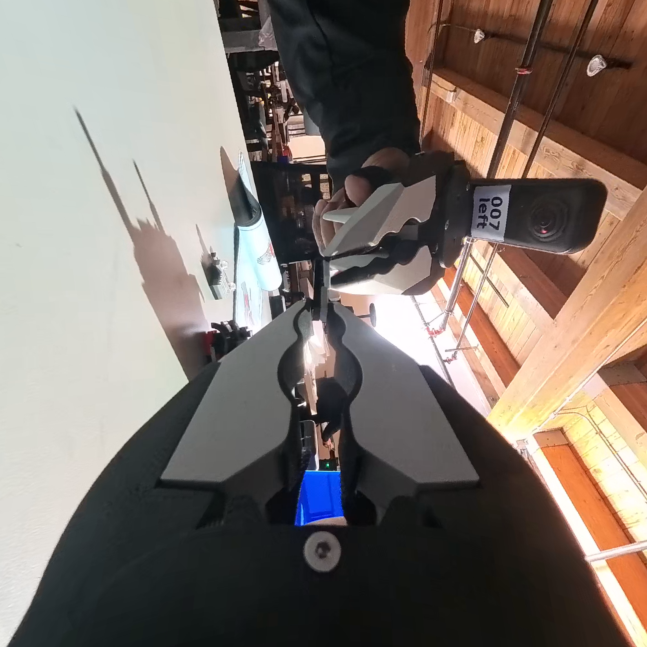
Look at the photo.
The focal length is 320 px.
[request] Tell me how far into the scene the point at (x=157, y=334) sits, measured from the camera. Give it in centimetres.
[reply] 16.5 cm
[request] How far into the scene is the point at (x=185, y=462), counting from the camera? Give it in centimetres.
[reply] 6.6 cm
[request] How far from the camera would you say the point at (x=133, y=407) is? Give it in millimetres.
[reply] 135 mm
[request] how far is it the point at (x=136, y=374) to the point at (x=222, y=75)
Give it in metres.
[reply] 0.458 m
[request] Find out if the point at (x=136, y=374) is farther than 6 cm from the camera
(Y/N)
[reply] Y
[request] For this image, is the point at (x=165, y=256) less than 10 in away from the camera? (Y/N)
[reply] Y
